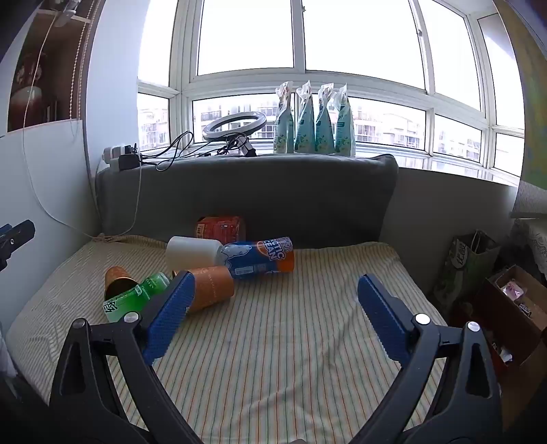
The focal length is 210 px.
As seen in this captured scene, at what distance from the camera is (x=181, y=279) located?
0.095 meters

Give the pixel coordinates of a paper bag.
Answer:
(468, 263)

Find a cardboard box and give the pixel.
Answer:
[513,307]

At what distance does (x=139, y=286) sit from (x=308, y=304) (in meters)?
0.251

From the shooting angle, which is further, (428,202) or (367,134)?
(367,134)

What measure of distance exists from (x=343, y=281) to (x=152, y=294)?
0.986ft

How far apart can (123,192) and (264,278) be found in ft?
1.445

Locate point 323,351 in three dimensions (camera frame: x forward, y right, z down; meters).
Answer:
(0.212, 0.059, 0.165)

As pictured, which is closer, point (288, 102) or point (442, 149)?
point (288, 102)

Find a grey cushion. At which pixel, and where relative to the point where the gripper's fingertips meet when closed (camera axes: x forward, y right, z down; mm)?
(246,191), offset (321, -62, -90)

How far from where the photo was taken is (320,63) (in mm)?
975

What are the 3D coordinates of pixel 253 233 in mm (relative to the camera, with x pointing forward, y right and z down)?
(478, -49, 38)

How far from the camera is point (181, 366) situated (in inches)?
7.39

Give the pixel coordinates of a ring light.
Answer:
(234, 126)

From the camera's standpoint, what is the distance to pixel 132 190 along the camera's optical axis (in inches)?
17.95

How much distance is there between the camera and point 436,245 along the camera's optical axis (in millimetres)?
484

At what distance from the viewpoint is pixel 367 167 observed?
1.389ft

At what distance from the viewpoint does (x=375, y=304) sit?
0.082 meters

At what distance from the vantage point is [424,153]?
1084mm

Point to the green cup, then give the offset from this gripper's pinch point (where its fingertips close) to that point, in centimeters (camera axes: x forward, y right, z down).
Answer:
(137, 299), offset (9.4, -18.6, 7.5)

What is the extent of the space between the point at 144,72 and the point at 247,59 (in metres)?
0.587

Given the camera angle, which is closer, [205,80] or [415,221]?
[415,221]
